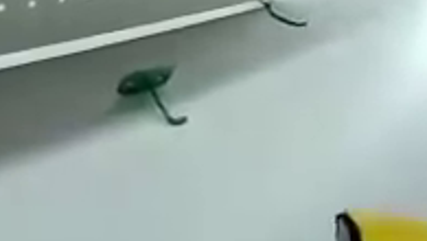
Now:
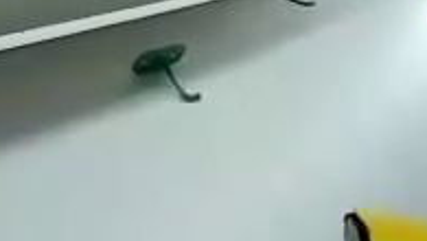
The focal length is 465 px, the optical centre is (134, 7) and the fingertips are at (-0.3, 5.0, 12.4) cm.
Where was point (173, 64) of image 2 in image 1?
[159, 86]
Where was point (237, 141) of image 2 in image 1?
[228, 159]
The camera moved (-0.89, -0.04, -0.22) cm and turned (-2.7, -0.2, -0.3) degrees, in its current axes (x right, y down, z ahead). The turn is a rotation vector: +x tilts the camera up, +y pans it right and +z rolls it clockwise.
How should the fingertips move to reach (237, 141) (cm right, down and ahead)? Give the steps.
In image 1: (228, 159)
Lens distortion: too large to triangulate
Estimated depth ≈ 28.9 cm
Right of the camera ≈ 6.7 cm
Down from the camera ≈ 8.7 cm
From the fingertips = (right, down, depth) - fingertips = (6.7, 8.7, 28.9) - (-0.3, 5.0, 12.4) = (7.0, 3.7, 16.5) cm
Would the fingertips close on that exact spot? no
